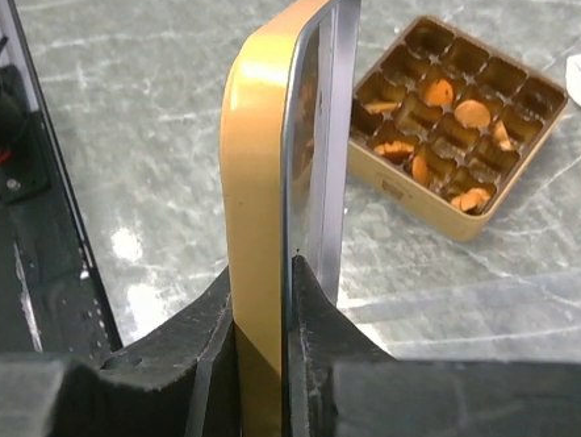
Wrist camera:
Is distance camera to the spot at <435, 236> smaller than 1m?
Yep
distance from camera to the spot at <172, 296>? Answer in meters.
0.513
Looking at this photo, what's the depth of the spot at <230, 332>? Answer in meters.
0.096
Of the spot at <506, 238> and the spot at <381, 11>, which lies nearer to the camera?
spot at <506, 238>
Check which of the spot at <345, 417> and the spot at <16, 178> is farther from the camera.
spot at <16, 178>
